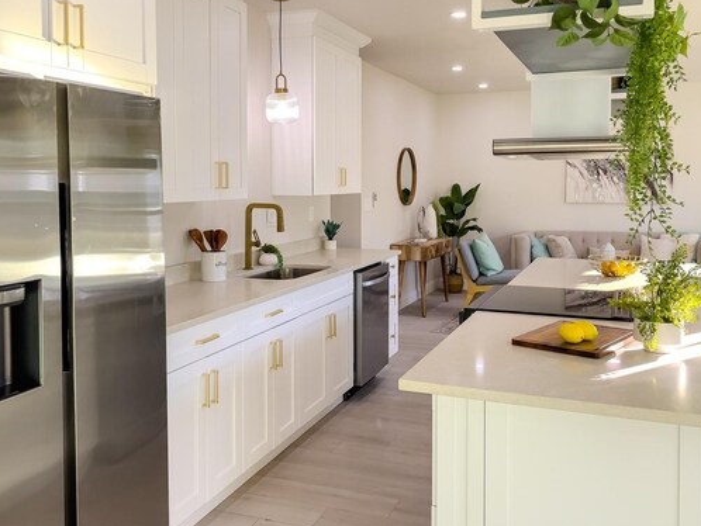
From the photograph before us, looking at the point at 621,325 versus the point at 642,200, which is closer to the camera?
the point at 642,200

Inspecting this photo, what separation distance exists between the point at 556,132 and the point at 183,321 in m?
1.61

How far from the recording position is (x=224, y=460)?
127 inches

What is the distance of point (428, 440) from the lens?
4.18 metres

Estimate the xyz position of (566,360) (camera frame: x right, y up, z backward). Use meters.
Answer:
(0.69, -0.31, -2.42)

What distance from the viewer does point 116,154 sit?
232 centimetres

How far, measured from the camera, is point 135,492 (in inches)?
96.1

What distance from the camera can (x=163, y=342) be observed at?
8.42 ft

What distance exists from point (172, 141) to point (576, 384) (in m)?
2.07

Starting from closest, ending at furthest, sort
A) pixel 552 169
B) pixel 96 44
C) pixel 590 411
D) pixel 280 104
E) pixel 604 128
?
pixel 590 411, pixel 96 44, pixel 604 128, pixel 280 104, pixel 552 169

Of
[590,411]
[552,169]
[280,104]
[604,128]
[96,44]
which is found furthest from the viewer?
[552,169]

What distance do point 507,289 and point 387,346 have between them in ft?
5.33

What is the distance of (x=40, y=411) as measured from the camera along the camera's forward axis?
6.65 ft

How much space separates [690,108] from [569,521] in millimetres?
7797

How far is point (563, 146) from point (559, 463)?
4.14 feet

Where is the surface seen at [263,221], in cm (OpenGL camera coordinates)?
(-57, 28, -498)

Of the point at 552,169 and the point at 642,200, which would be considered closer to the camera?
the point at 642,200

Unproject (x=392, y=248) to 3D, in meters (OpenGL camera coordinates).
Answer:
(0.43, 0.15, -7.85)

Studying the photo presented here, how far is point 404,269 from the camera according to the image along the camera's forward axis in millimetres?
8345

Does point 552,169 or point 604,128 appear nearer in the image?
point 604,128

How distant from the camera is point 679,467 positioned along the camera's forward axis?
206 cm

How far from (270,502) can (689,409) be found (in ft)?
6.59

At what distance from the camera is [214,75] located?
368cm
